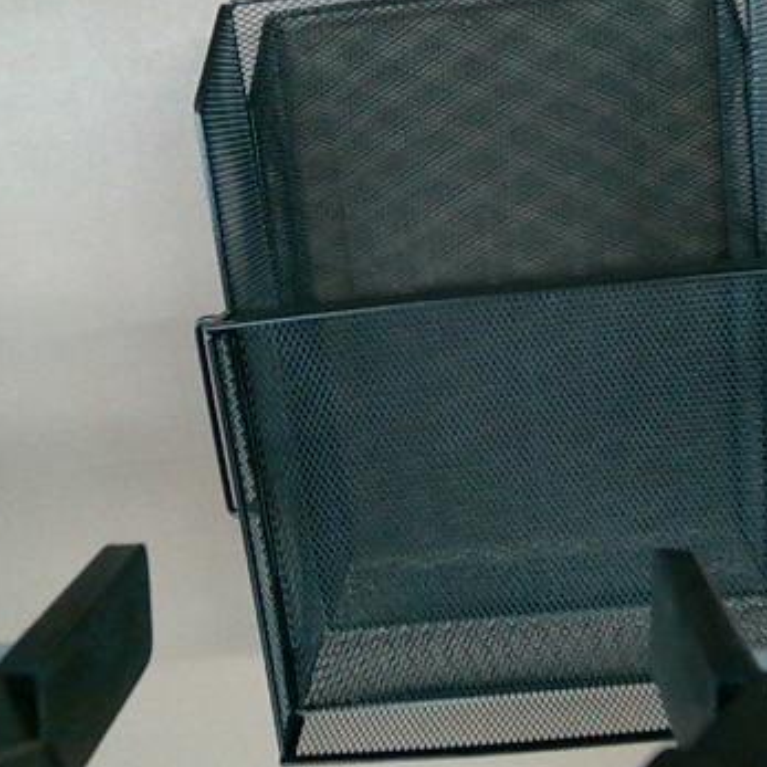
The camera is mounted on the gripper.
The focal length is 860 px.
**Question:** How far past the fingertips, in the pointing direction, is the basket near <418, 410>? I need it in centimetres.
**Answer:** 31.3 centimetres

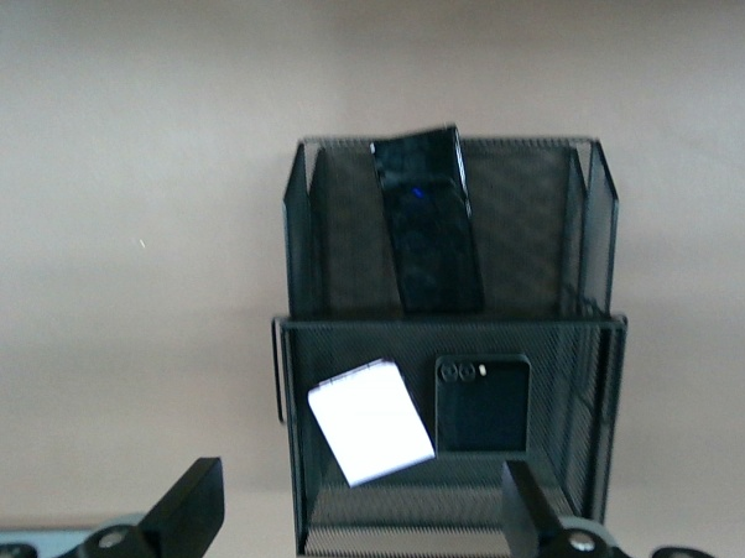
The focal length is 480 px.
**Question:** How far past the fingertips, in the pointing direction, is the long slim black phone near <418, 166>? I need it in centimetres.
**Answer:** 23.6 centimetres

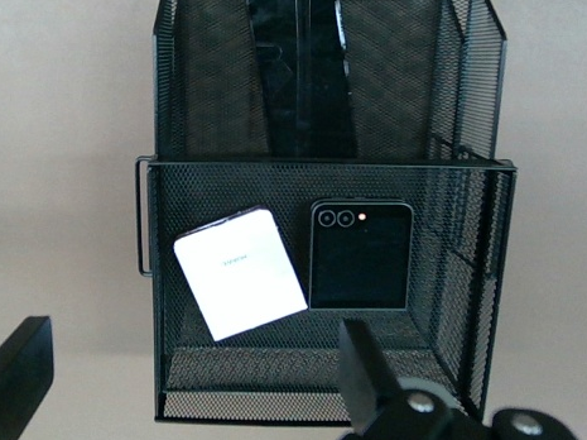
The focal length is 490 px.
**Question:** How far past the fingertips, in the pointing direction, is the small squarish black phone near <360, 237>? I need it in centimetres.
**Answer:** 18.0 centimetres

